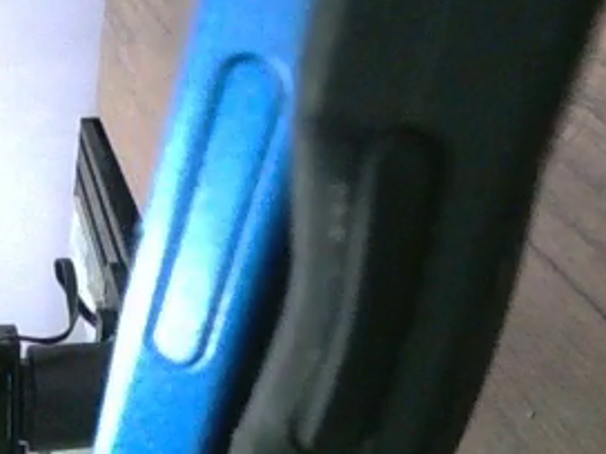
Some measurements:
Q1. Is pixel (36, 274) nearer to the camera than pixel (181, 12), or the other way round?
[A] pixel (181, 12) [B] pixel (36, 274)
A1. [A]

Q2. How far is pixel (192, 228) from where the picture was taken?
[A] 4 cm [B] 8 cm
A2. [A]

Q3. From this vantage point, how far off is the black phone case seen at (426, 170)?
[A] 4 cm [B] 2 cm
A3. [A]

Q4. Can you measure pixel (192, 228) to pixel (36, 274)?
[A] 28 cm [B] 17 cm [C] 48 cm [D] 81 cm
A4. [D]

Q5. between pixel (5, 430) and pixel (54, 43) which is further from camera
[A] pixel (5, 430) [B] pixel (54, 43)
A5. [B]

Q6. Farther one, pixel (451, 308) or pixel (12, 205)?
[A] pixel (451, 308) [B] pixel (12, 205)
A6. [B]

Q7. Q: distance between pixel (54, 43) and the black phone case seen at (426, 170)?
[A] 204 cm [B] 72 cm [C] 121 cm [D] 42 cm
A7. [B]

